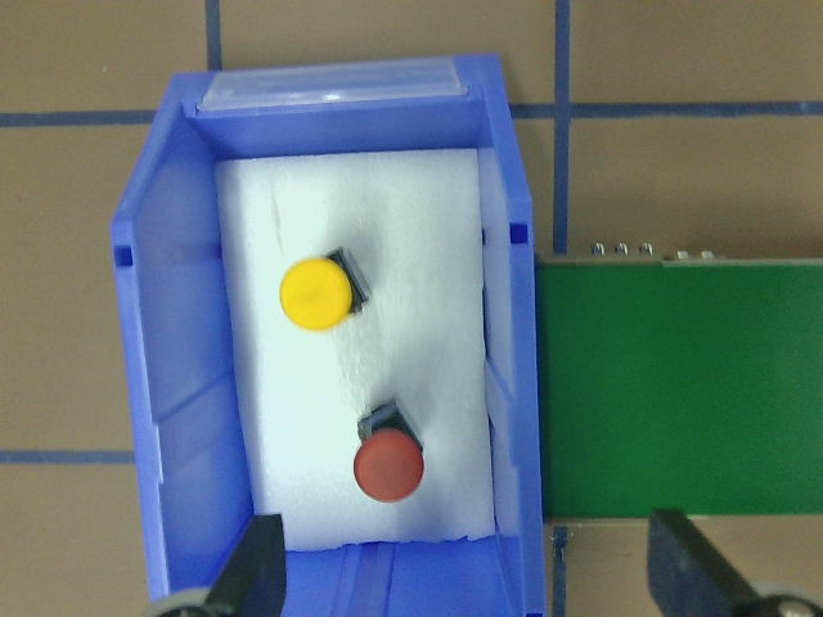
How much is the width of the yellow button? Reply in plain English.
The yellow button: about 39 millimetres.
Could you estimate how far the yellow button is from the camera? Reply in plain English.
Maybe 328 millimetres.
